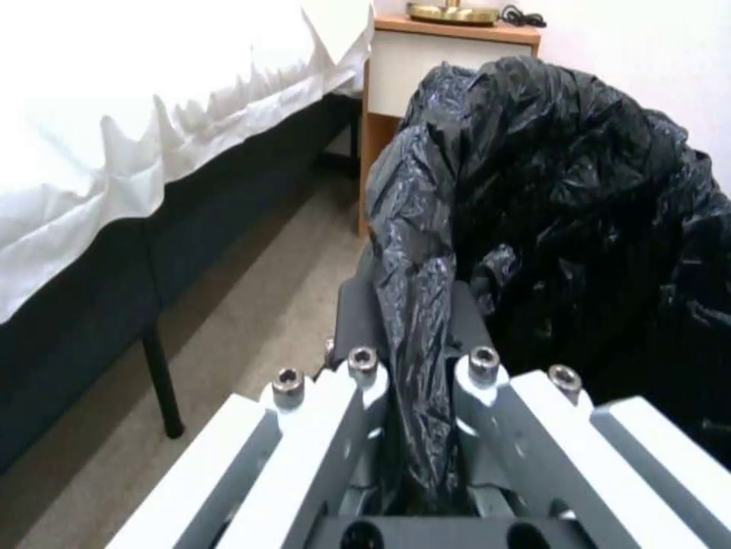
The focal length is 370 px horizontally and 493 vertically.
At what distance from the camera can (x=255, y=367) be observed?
73.1cm

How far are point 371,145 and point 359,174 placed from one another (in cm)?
38.9

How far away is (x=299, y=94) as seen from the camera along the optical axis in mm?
691

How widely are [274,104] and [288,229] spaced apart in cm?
50.7

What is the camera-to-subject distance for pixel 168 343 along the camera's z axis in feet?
2.496

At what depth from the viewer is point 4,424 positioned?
1.110 ft

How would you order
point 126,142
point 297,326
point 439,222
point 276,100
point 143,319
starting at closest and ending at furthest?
point 439,222 < point 126,142 < point 143,319 < point 276,100 < point 297,326

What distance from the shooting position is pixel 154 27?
37.0cm

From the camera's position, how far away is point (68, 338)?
0.380 metres

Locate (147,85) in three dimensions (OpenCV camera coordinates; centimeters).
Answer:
(-21.3, -13.8, 35.9)

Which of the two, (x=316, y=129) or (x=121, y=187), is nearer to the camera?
(x=121, y=187)

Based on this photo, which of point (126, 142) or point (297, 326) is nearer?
point (126, 142)

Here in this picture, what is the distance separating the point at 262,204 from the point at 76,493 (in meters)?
0.460

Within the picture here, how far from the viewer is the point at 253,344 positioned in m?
0.774

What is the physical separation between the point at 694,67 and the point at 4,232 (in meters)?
1.456

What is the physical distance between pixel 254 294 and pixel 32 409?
53.3 cm

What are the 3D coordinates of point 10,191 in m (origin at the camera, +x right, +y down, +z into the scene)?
(-0.253, -0.044, 0.261)

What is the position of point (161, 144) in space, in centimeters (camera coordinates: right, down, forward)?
(-21.6, -10.2, 39.0)

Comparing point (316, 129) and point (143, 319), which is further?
point (316, 129)

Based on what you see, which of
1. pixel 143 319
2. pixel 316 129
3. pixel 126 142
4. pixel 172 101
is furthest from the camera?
pixel 316 129

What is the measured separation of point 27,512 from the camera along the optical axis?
20.48 inches

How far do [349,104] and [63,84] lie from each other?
0.910m

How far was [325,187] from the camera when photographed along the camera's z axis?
1332 mm
